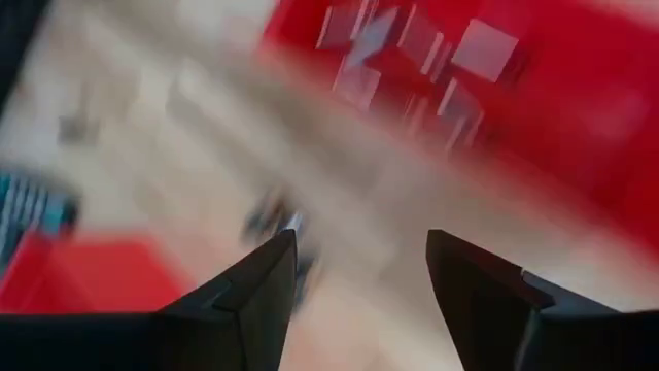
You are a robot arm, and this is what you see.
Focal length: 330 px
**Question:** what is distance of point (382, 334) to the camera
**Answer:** 0.280 m

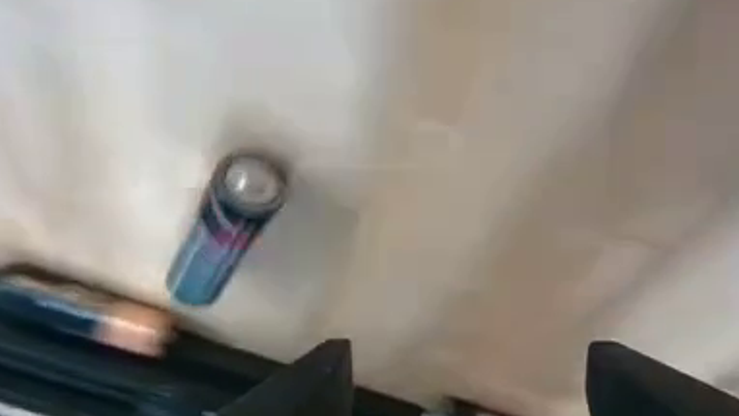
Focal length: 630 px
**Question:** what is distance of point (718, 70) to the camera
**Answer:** 0.086 m

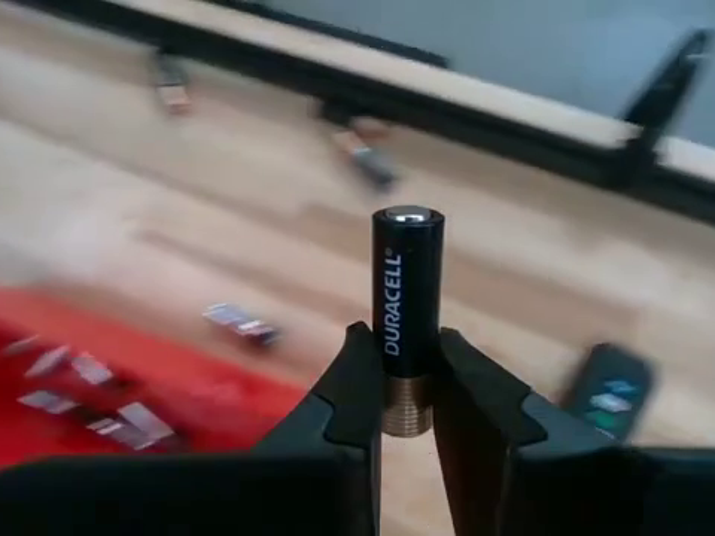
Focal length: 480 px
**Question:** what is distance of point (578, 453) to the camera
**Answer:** 0.057 m

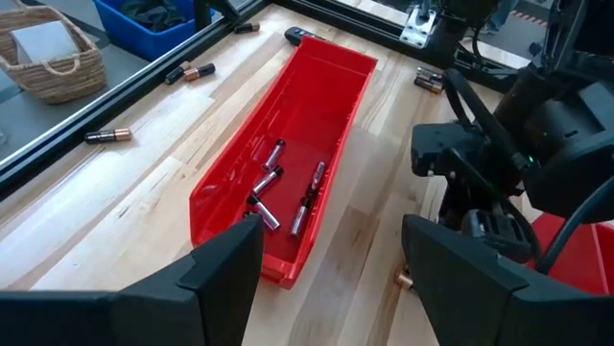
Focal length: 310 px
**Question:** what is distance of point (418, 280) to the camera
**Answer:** 0.094 m

